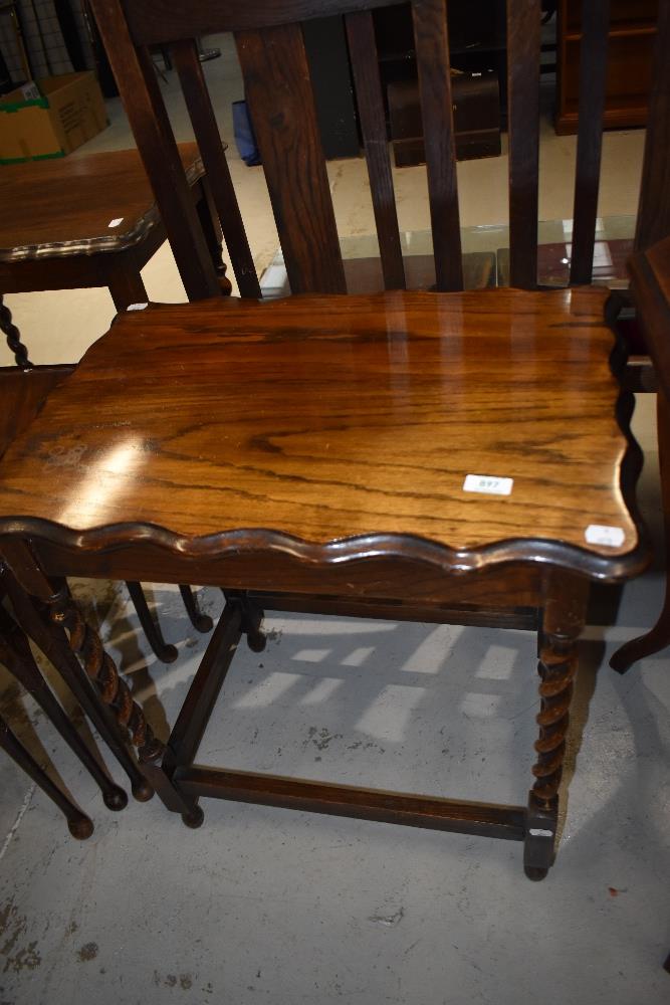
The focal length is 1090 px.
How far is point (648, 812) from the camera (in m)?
1.800
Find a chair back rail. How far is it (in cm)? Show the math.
Position in the image: (375, 143)
Edges: (357, 12), (395, 287)
Size in the image = √((395 − 357)² + (287 − 12)²) = 278 px
Real size ≈ 45.0 cm
Depth = focal length × real size / size in the image = 1090 × 45.0 / 278 = 176.4 cm
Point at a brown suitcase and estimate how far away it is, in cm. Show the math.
Position in the image: (465, 118)
Edges: (391, 127), (499, 110)
Size in the image = √((499 − 391)² + (127 − 110)²) = 109 px
Real size ≈ 41.1 cm
Depth = focal length × real size / size in the image = 1090 × 41.1 / 109 = 411.0 cm
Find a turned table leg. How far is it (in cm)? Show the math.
Position in the image: (553, 715)
Edges: (535, 877), (569, 576)
Size in the image = √((569 − 535)² + (877 − 576)²) = 303 px
Real size ≈ 42.3 cm
Depth = focal length × real size / size in the image = 1090 × 42.3 / 303 = 152.2 cm
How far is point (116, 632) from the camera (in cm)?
226.5
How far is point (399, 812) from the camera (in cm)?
174.0
